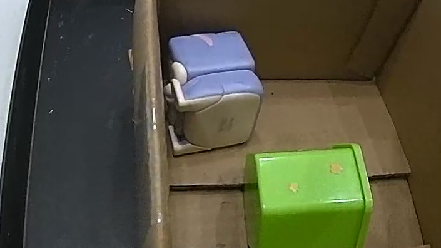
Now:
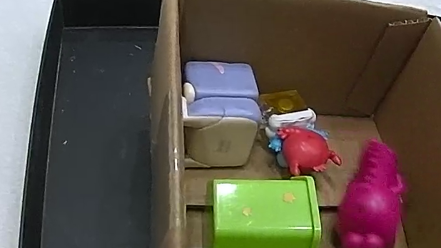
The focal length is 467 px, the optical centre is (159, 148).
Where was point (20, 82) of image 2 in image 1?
[7, 52]
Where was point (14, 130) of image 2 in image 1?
out of view
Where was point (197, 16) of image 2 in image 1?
out of view
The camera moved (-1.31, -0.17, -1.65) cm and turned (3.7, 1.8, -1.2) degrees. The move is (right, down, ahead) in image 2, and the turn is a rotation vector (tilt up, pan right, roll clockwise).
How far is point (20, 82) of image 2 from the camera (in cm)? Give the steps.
Match in image 1: (7, 52)
Lens distortion: too large to triangulate
Depth by eye ≈ 30.5 cm
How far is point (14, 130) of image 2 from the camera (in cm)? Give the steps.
Match in image 1: out of view, so can't triangulate
Depth by eye ≈ 28.1 cm
